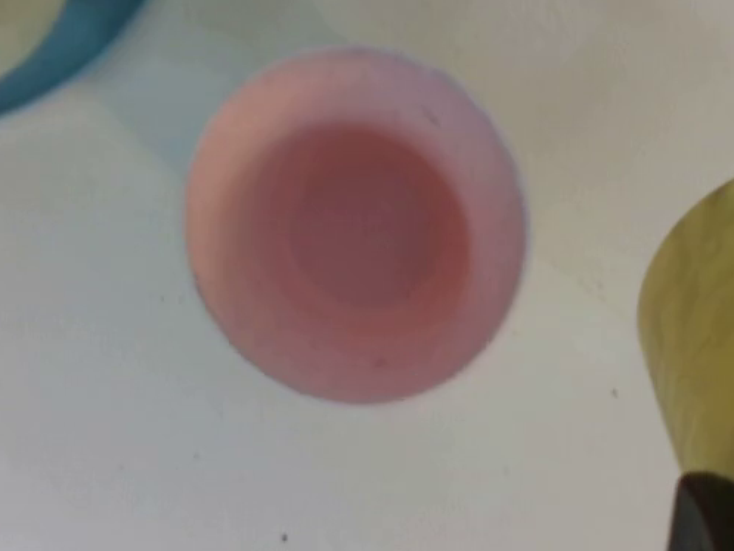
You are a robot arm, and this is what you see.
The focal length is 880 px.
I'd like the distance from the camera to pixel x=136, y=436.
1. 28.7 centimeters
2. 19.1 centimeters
1
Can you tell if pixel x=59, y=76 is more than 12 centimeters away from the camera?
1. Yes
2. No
1
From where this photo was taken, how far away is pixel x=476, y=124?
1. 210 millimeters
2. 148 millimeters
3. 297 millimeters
1
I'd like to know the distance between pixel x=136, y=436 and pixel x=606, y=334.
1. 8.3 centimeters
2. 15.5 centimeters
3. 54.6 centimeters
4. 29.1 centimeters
2
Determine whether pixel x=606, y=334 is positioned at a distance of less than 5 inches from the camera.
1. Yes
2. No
2
